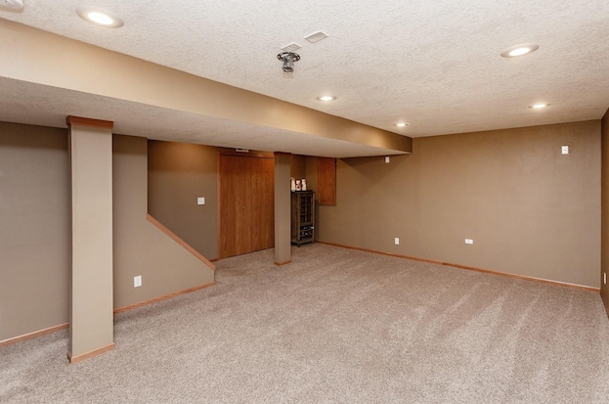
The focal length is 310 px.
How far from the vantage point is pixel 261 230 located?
6.58 metres

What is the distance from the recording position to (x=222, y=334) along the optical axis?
2976 mm

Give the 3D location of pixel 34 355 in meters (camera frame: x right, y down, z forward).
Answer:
(-2.28, 1.30, 2.62)

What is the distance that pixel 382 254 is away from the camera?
6149mm

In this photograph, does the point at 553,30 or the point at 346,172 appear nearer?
the point at 553,30

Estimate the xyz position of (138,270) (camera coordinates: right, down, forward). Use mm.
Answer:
(-1981, 816, 3683)

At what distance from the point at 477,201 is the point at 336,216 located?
2.96 metres

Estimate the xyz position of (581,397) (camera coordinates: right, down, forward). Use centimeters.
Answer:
(186, 131, 205)

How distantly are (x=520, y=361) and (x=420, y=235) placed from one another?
3307 mm

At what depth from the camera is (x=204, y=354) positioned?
2617 mm

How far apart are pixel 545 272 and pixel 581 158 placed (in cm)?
165

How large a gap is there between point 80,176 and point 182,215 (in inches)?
106

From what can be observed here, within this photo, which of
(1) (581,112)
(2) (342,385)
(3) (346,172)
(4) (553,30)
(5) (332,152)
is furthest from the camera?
(3) (346,172)

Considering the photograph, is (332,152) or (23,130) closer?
(23,130)

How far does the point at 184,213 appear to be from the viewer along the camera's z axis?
516cm

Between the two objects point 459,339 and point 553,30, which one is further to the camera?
point 459,339

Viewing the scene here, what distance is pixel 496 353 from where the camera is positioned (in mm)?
2589

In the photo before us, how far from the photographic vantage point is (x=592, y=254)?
4078 millimetres

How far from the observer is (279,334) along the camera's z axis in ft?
9.74

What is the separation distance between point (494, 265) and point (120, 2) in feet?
18.1

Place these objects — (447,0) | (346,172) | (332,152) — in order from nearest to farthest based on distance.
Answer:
1. (447,0)
2. (332,152)
3. (346,172)

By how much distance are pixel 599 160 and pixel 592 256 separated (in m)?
1.27

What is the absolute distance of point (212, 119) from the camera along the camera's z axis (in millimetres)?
2718
